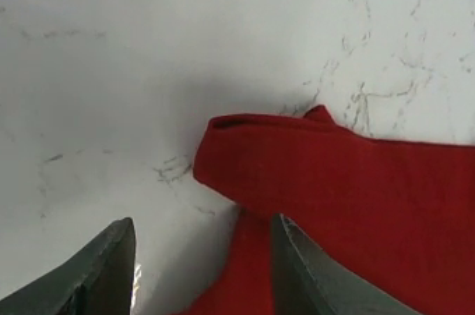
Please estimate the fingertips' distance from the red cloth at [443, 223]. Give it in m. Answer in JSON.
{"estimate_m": 0.121}

